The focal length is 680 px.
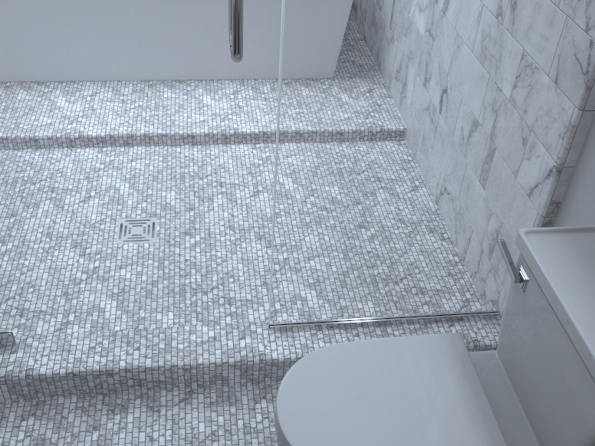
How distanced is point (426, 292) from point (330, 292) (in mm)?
681

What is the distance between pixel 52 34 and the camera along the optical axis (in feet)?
13.5

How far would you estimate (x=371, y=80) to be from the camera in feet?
15.5

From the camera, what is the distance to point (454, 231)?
13.9 ft

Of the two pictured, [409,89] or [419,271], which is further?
[409,89]

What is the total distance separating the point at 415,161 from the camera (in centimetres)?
444

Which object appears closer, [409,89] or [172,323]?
[172,323]

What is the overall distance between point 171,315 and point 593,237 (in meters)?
2.32

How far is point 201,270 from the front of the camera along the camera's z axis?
11.4ft

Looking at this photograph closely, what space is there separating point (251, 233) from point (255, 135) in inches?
28.4

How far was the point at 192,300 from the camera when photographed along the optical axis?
3.40m

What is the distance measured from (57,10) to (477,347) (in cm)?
331

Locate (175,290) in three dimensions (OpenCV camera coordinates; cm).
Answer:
(-60, 34, 339)

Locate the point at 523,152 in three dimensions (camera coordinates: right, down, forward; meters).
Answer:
(1.32, -0.41, 3.97)

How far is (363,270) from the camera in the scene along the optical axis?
388 centimetres

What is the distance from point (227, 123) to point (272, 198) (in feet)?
1.91

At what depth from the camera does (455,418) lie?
1.38 m

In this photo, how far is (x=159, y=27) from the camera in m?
4.21

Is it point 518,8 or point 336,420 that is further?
point 518,8

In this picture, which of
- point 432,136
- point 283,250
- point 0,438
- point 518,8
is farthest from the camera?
point 432,136

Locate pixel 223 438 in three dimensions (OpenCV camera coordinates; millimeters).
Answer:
(-199, 581, 1838)

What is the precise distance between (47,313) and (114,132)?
44.3 inches

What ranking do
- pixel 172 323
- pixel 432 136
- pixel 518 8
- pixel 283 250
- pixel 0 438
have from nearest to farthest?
pixel 0 438 → pixel 172 323 → pixel 283 250 → pixel 518 8 → pixel 432 136
